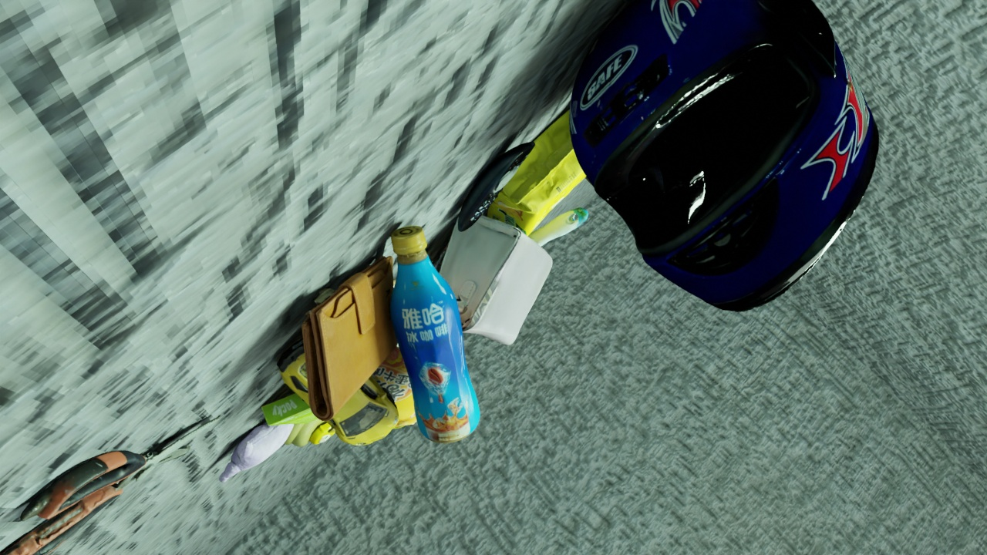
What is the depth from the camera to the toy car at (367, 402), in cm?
70.1
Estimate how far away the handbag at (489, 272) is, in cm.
91.3
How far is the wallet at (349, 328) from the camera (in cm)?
63.6
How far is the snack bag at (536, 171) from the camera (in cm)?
93.6
